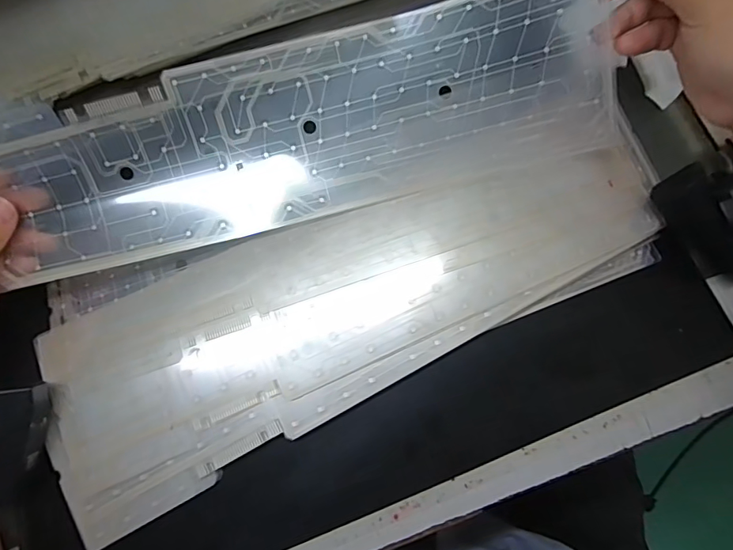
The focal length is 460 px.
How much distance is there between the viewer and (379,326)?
11.65 inches

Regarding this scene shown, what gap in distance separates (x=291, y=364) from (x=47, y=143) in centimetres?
20.3

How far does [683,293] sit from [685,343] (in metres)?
0.03

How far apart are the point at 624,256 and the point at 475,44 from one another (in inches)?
6.83

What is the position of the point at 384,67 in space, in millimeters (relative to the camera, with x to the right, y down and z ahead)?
(12, -136, 305)

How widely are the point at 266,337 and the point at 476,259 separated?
14.9 centimetres

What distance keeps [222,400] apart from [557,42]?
30.9cm

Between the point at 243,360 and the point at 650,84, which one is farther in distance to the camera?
the point at 650,84

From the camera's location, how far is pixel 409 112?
312mm

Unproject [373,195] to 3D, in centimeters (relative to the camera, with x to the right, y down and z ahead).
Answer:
(0.5, -5.4, 31.5)

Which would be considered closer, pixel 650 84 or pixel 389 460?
pixel 389 460

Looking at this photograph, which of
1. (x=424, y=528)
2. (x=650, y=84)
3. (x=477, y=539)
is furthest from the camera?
(x=477, y=539)

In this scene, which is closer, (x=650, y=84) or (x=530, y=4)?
(x=530, y=4)

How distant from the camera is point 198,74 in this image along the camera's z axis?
288 mm

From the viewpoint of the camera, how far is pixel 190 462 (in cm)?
28.5

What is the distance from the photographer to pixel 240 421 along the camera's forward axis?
0.945ft

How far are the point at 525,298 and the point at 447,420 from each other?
9.5cm

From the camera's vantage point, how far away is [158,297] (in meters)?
0.31

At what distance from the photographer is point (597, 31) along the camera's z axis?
11.02 inches

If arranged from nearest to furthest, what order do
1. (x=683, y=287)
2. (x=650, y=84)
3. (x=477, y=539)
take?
(x=683, y=287)
(x=650, y=84)
(x=477, y=539)

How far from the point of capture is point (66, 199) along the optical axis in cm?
30.0

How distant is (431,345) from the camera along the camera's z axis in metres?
0.29

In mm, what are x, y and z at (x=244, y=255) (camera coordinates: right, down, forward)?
(-84, -13, 313)
